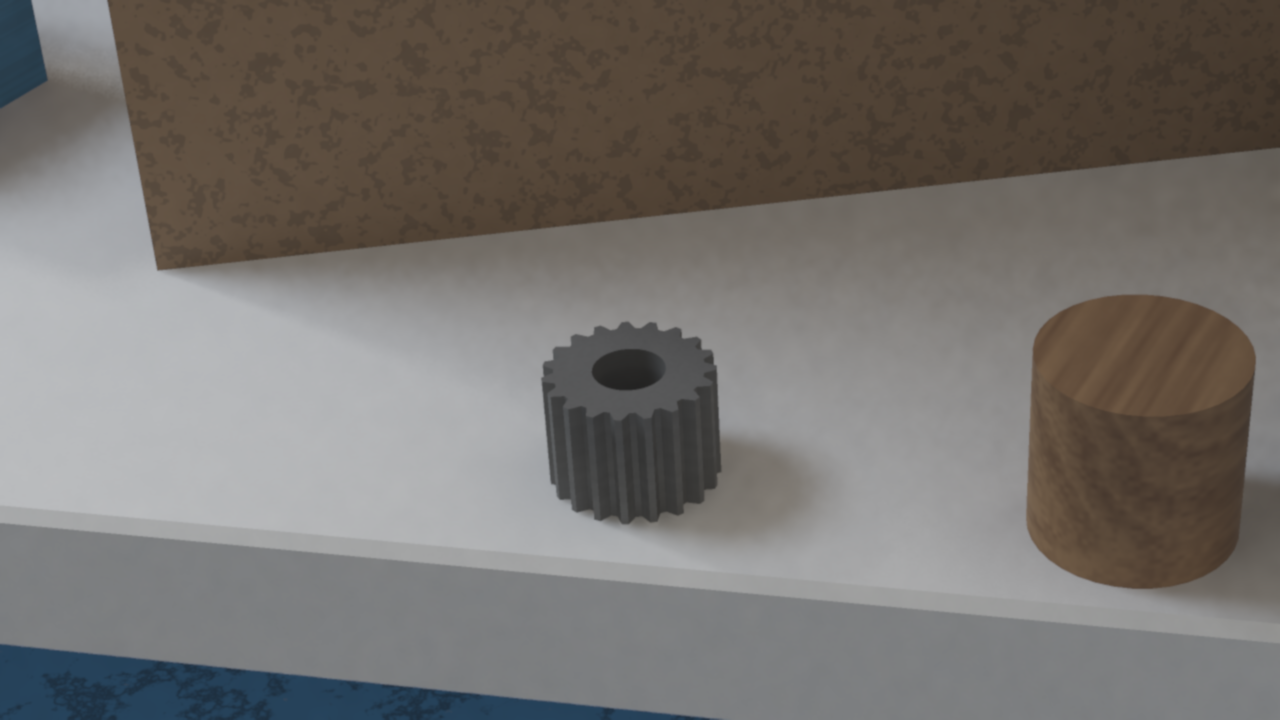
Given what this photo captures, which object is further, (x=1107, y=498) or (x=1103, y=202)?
(x=1103, y=202)

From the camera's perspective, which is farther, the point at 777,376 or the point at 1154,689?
the point at 777,376

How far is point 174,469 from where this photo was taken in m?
0.420

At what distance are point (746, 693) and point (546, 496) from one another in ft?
0.146

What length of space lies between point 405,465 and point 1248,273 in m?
0.153

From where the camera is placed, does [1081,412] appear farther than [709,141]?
No

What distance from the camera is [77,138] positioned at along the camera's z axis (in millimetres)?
517

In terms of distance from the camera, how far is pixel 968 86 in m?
0.473

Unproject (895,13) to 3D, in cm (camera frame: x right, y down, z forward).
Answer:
(4.6, -6.2, 46.2)

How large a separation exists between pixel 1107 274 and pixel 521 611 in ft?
0.417

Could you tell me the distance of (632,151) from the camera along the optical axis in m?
0.471

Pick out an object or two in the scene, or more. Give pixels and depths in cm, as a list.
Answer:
- cylinder (1138,439): 36.7 cm

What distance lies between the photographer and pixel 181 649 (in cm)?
42.1

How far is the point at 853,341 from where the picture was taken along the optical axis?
0.441 m

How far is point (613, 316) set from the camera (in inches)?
17.78

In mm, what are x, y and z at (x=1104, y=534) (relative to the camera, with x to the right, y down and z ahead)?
(68, 26, 378)

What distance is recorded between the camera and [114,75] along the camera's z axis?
0.539 metres

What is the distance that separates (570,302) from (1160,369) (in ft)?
0.398
